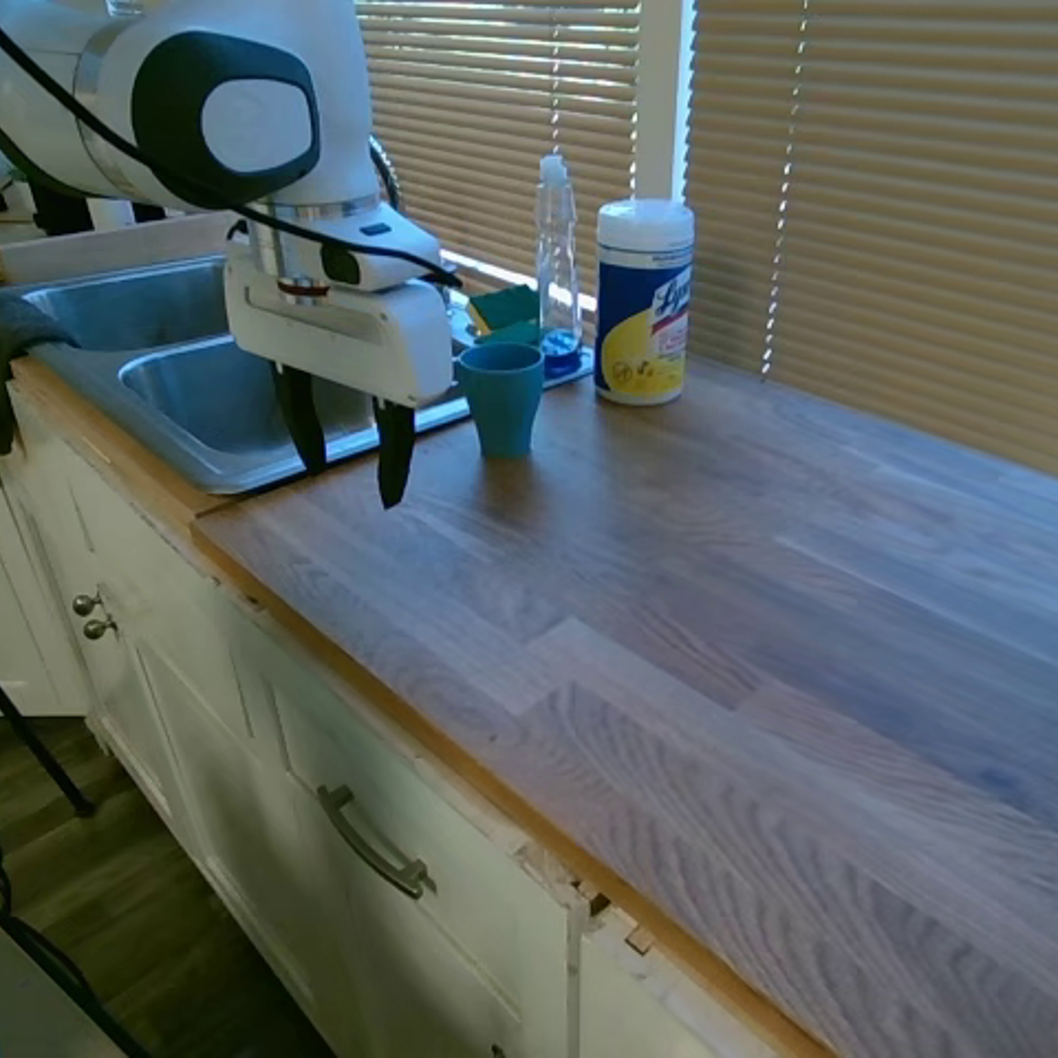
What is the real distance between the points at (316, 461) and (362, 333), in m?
0.156
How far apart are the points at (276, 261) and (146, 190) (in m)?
0.097
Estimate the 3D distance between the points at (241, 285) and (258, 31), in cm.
20.0
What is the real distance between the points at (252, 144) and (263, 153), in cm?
0.8
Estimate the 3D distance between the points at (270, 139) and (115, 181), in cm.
8.7
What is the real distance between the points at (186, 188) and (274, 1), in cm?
11.7
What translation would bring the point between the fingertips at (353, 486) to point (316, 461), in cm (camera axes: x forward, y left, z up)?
1.3, 3.3, 2.0
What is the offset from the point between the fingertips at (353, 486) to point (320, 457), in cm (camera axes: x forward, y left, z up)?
1.5, 3.0, 2.4
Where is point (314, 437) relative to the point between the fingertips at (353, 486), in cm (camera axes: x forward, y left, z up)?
0.3, 3.2, 3.8
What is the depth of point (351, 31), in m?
0.507
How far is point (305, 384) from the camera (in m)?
0.660
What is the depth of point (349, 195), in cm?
53.8
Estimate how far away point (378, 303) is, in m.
0.536
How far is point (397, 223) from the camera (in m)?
0.563
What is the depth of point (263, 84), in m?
0.450
